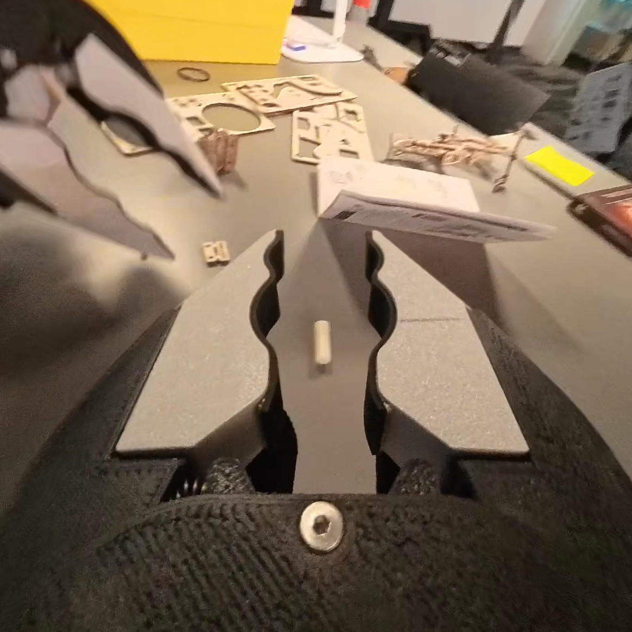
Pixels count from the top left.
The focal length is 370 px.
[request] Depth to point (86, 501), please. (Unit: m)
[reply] 0.062
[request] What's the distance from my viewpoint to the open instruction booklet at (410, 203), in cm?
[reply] 24.4
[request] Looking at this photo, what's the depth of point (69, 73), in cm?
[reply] 17.0
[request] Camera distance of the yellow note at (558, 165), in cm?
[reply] 50.8
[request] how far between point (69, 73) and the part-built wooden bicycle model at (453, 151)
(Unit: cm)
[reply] 34.8
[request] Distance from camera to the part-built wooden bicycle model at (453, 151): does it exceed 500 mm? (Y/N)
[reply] N
